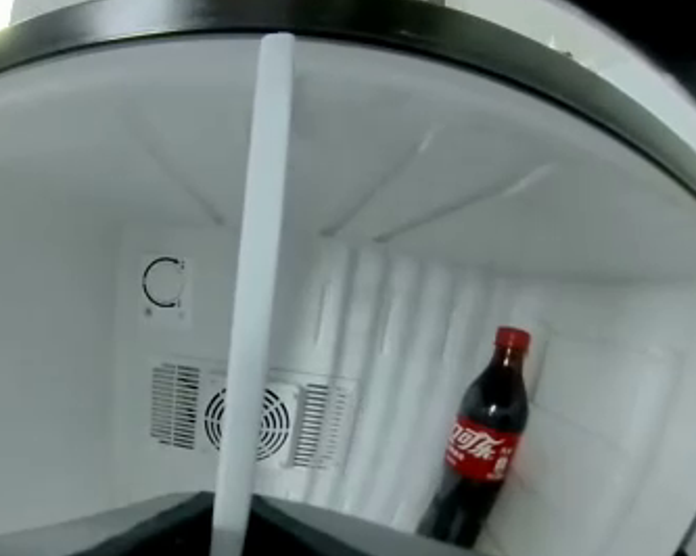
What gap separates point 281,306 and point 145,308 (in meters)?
0.13

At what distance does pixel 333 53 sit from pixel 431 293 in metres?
0.25

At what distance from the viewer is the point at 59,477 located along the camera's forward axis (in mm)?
142

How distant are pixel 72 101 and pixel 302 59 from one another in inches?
2.69

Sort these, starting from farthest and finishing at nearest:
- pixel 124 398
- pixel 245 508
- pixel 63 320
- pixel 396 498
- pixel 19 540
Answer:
1. pixel 396 498
2. pixel 124 398
3. pixel 63 320
4. pixel 245 508
5. pixel 19 540

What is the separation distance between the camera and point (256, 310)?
0.245ft

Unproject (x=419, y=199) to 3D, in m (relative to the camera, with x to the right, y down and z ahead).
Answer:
(0.034, -0.037, 0.157)

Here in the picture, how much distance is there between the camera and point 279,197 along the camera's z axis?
77 millimetres

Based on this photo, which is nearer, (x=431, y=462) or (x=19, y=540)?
(x=19, y=540)

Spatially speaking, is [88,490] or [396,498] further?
[396,498]

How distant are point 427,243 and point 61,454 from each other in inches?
12.85

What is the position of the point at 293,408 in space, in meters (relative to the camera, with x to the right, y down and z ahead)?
(-0.044, 0.117, 0.268)

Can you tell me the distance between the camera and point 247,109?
10.0 centimetres

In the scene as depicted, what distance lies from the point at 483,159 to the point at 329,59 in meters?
0.06

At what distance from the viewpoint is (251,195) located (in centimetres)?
7.6

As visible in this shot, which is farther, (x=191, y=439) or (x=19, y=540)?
(x=191, y=439)

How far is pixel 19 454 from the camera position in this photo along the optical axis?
0.10 meters

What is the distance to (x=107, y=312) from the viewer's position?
224mm

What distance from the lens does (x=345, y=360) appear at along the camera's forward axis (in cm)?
28.6

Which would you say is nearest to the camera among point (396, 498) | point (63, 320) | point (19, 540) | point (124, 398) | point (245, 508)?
point (19, 540)

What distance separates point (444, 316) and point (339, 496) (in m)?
0.21

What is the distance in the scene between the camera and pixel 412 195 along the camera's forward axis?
15.3 cm

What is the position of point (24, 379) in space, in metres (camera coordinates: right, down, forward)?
(-0.197, 0.057, 0.120)
